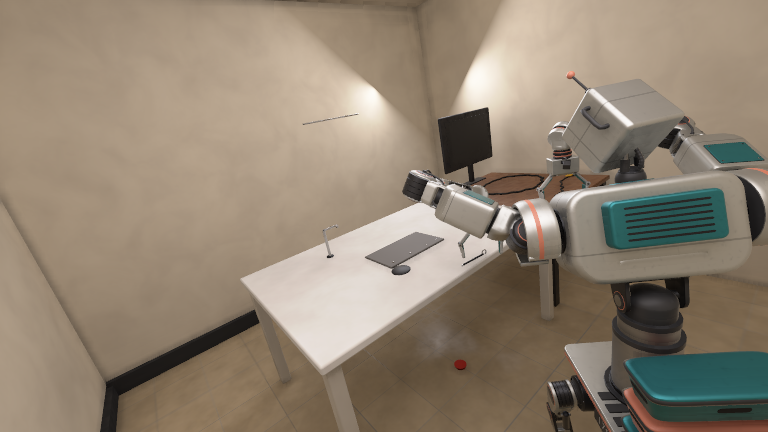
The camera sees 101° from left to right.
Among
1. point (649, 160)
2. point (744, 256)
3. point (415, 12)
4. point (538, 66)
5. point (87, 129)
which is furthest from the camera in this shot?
point (415, 12)

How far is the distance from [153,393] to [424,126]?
3.393 meters

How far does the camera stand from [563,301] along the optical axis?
2.270 m

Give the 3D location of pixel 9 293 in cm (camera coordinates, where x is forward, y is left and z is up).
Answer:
(149.7, 175.8, -36.4)

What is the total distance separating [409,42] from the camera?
341.2 cm

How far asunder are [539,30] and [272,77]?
2188mm

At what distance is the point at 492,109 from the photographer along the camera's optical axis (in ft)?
10.165

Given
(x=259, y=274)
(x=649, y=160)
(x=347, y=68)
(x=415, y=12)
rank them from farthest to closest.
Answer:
(x=415, y=12), (x=347, y=68), (x=649, y=160), (x=259, y=274)

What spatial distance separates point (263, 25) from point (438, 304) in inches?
102.38

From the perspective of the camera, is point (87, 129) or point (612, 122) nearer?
point (612, 122)

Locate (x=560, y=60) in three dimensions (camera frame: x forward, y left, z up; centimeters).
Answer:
(251.1, -139.0, 122.4)

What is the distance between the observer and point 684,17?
1.926 metres

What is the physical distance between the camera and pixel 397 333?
2280 millimetres

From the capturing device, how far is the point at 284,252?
286.0 centimetres

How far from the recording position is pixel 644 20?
2.066 metres

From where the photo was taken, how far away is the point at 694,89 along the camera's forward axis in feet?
6.538

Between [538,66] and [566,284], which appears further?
[538,66]

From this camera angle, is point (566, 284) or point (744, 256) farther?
point (566, 284)

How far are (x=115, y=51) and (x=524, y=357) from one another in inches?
123.54

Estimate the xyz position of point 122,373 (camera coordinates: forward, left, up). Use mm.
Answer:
(2248, 1843, -1110)

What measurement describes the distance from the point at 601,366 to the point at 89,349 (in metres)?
2.913

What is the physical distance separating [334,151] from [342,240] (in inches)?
47.77

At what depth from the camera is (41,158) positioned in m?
1.879
